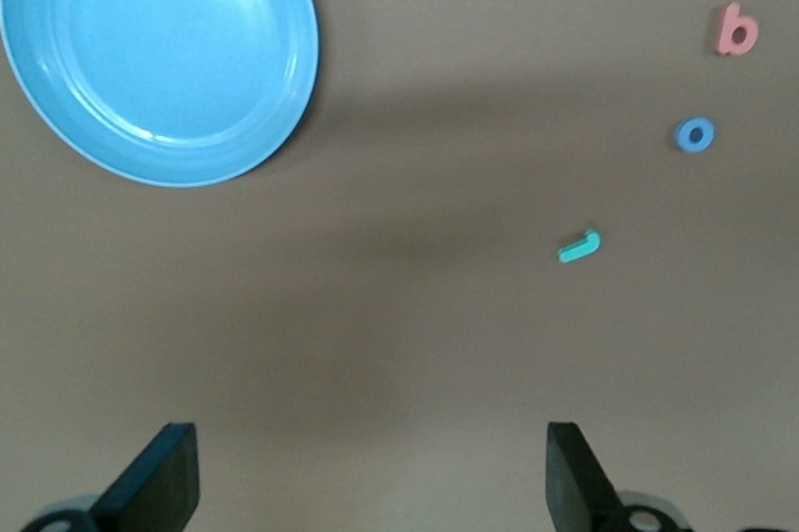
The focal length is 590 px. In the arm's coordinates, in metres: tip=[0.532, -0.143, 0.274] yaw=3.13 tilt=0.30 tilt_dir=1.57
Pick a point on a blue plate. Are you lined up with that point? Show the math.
Blue plate: at (159, 29)
Spot straight below the gripper: (393, 150)
Error right in the image ≈ -0.150 m
Error up in the image ≈ 0.088 m
Image right, in the arm's axes = (cos(yaw), sin(yaw)) = (cos(3.13), sin(3.13)) = (-1.000, 0.012)
Image up, in the arm's axes = (-sin(yaw), cos(yaw)) = (-0.012, -1.000)
Move = error right × image right + error up × image up = -0.150 × (-1.000, 0.012) + 0.088 × (-0.012, -1.000) = (0.149, -0.090) m
New position = tip + move = (0.532, -0.143) + (0.149, -0.090) = (0.681, -0.233) m
Distance to move = √(0.149² + (-0.090)²) = 0.174 m
Lined up (within 0.02 m)? 0.174 ≥ 0.02, so no
